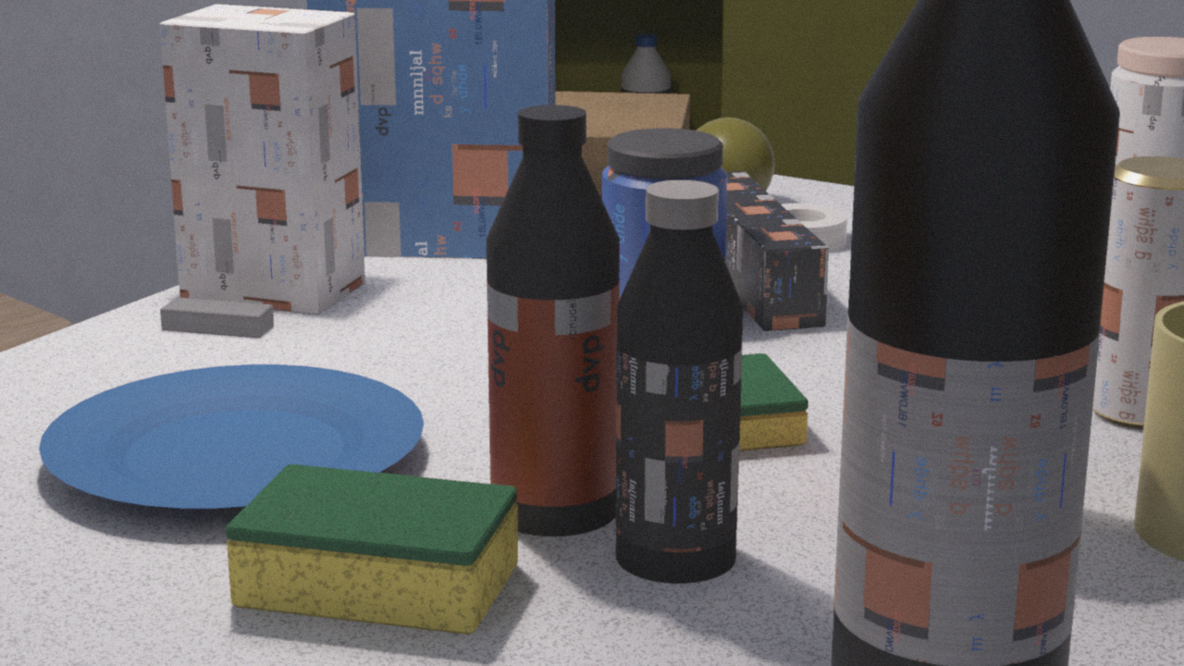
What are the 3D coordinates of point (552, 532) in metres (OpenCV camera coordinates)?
(-0.018, 0.090, 0.874)

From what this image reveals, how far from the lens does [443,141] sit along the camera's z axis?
1.251 metres

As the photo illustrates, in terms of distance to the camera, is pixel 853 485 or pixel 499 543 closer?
pixel 853 485

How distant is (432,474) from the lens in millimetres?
940

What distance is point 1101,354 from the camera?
99.8 cm

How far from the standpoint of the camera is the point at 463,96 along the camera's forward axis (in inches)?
48.84

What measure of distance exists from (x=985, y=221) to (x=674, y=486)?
0.763 ft

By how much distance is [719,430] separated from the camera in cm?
81.2

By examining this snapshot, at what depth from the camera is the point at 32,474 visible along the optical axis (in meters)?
0.941

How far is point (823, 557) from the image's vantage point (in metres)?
0.855

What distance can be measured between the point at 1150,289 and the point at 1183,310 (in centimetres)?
9.3

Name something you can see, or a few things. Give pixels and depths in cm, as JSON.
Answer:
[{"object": "sponge", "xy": [374, 548], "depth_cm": 78.2}, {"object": "box", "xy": [265, 155], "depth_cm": 114.4}]

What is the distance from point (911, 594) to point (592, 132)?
29.35 inches

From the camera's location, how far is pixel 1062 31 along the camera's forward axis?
0.628 metres

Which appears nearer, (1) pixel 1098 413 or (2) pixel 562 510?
(2) pixel 562 510

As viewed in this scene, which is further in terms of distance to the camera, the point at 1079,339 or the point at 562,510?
the point at 562,510

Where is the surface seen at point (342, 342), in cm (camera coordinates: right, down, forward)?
(-14.5, 0.6, 112.1)

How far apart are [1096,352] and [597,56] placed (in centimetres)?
220.3
